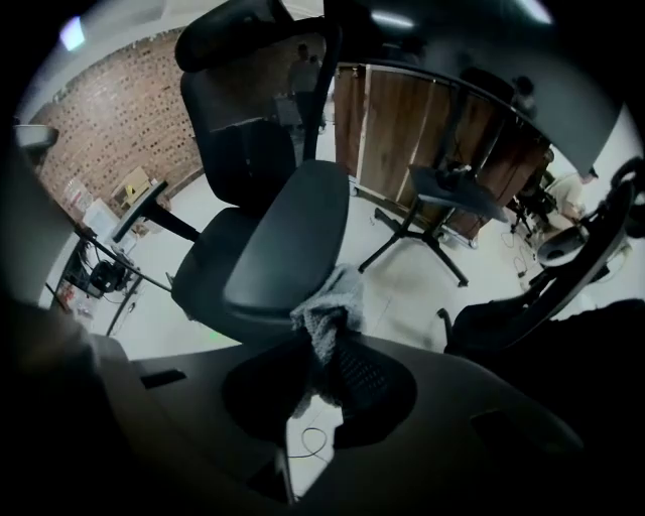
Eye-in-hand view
When you look at this photo, can you tell me which of the two, the spot at [203, 143] or the spot at [332, 354], is positioned farther away from the camera that took it?
The spot at [203, 143]
Compute the norm of the vector from the spot at [332, 354] to the spot at [203, 143].
24.7 inches
